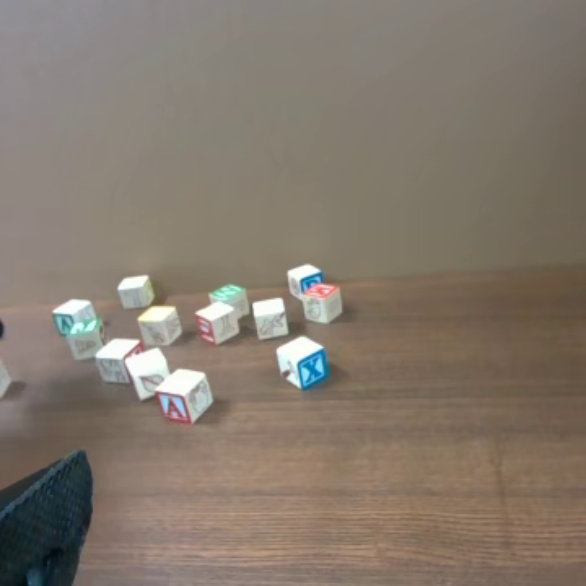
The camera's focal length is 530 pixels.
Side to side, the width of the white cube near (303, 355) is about 4.2 centimeters.
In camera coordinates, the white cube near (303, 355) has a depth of 44.6 centimeters.
